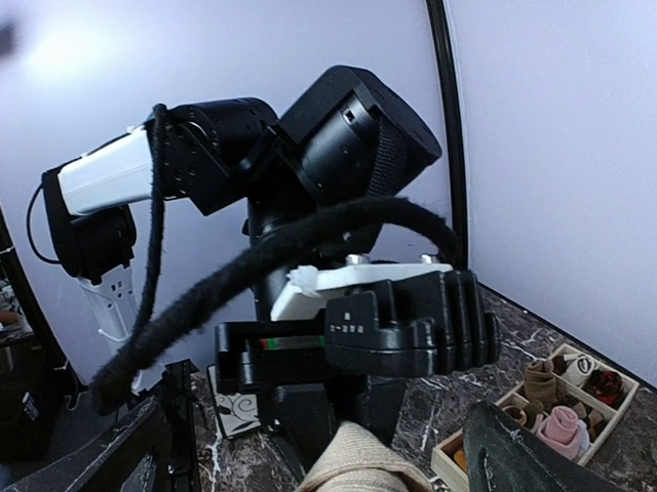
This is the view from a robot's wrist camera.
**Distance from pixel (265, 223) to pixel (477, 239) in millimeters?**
Straight line: 759 millimetres.

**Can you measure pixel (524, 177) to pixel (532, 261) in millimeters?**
I get 181 millimetres.

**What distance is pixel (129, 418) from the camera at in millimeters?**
78 millimetres or so.

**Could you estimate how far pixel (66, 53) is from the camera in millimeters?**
Somewhere near 465 millimetres.

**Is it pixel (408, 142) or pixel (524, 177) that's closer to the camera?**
pixel (408, 142)

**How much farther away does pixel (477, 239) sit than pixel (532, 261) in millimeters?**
Pixel (477, 239) is 161 millimetres farther back.

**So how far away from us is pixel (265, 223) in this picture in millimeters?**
Approximately 198 millimetres.

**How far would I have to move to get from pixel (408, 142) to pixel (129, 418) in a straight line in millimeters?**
Close to 150 millimetres.

